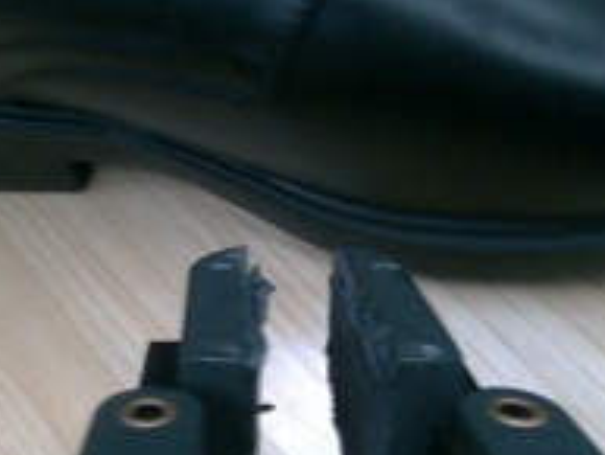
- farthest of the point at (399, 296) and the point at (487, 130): point at (487, 130)
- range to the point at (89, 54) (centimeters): 15.6
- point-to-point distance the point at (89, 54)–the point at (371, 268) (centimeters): 9.5
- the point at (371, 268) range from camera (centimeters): 9.7
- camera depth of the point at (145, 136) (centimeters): 17.8
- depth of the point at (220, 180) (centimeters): 18.0
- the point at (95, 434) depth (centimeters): 6.6
